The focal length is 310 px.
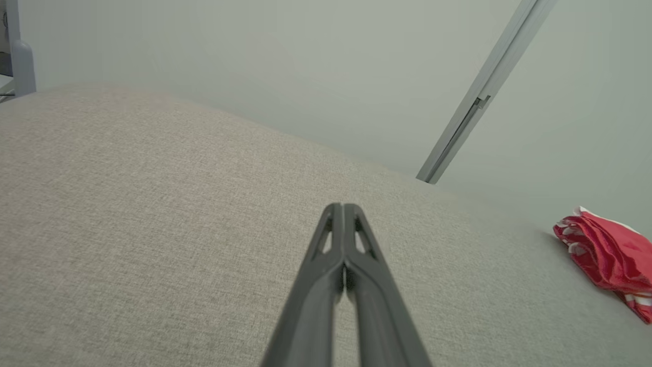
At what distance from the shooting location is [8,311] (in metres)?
0.16

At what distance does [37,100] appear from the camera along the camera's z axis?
0.33 meters

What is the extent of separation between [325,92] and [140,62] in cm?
40.0

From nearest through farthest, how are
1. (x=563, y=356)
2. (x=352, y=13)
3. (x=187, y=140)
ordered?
(x=563, y=356) → (x=187, y=140) → (x=352, y=13)

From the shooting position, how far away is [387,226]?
1.045ft

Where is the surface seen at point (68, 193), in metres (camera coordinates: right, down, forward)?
(-0.183, 0.007, 0.226)

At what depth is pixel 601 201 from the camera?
814 mm

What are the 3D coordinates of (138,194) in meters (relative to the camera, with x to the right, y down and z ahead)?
(-0.143, 0.009, 0.245)

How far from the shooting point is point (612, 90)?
65.0 cm

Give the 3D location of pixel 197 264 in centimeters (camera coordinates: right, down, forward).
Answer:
(-8.4, 5.4, 21.1)

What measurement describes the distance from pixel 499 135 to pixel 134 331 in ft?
2.63

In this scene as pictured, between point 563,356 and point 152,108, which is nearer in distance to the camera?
point 563,356

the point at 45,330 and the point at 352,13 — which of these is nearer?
the point at 45,330

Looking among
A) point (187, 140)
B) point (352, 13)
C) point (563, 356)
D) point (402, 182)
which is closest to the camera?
point (563, 356)

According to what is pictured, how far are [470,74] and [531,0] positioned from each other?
18.2 centimetres

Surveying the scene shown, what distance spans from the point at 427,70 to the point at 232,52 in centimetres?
42.2

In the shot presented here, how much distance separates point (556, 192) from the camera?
80.9cm

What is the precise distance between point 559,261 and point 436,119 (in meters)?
0.41

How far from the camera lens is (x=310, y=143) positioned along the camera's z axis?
1.496 ft

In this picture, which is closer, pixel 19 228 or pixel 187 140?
pixel 19 228

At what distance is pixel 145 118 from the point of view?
0.35 meters

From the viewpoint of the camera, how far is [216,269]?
21.3 cm

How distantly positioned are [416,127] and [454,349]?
0.58 m
